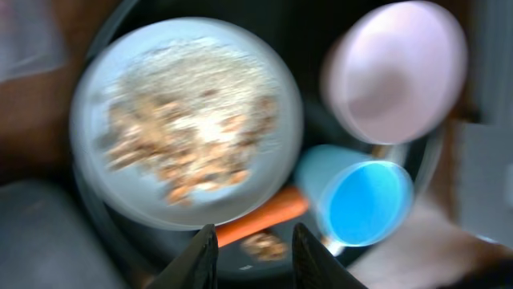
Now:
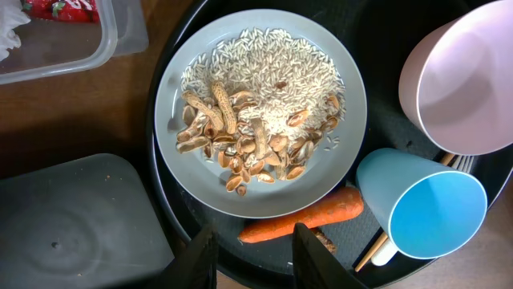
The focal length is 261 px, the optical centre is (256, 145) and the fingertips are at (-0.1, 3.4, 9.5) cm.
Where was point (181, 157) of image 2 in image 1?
[117, 175]
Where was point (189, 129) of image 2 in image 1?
[122, 145]
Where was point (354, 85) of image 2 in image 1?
[288, 87]
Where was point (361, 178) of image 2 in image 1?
[304, 176]
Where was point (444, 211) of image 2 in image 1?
[372, 199]
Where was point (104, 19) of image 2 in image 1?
out of view
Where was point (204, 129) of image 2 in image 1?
[138, 143]
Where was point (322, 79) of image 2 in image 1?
[254, 83]
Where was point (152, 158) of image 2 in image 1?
[85, 181]
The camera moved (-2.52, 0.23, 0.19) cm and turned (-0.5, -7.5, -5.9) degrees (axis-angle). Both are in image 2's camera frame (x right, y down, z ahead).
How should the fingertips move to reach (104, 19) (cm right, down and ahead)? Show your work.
Same point in image 1: out of view, so can't triangulate
Estimated depth ≈ 12.8 cm
Right of the camera = (x - centre x) × depth / focal length = (104 - 256) × 12.8 / 261 = -7.5 cm
Down from the camera = (y - centre y) × depth / focal length = (19 - 145) × 12.8 / 261 = -6.2 cm
Offset = (right, down, depth) - fingertips = (-7.5, -6.2, 12.8) - (-0.1, 3.4, 9.5) = (-7.4, -9.6, 3.3) cm
Between the fingers? no
